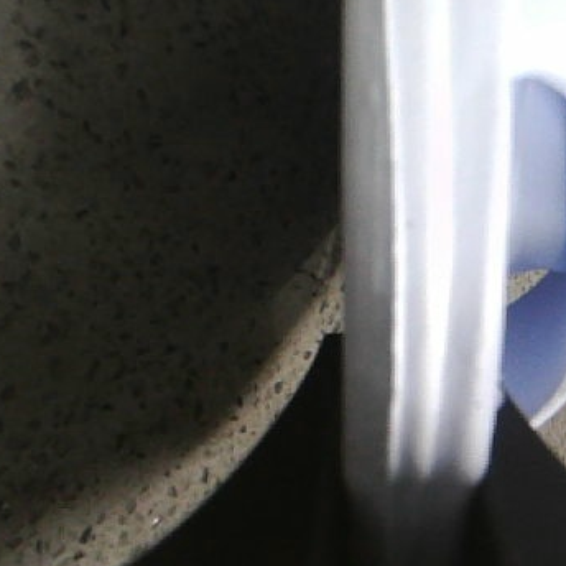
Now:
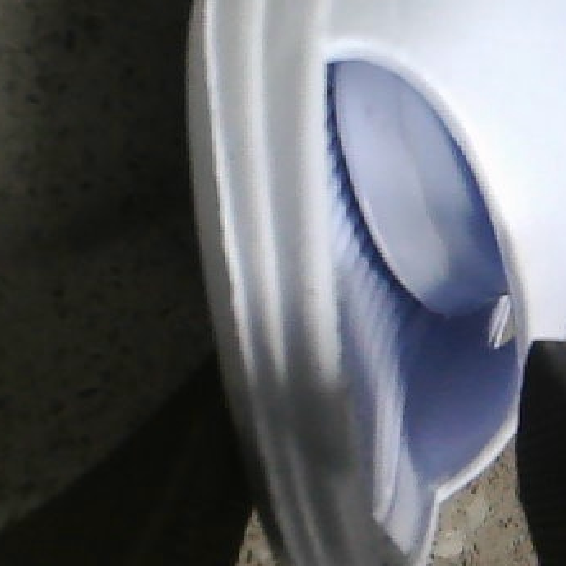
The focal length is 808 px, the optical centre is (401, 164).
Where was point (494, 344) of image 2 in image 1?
hidden
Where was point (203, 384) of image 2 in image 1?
on the gripper
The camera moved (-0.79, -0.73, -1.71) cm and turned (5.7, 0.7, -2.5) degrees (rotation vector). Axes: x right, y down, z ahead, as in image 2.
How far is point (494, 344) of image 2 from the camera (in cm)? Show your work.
In image 1: hidden, so can't triangulate
Depth ≈ 14.9 cm
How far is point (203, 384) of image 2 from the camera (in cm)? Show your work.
In image 1: it moves with the camera, so can't triangulate
Depth ≈ 9.5 cm
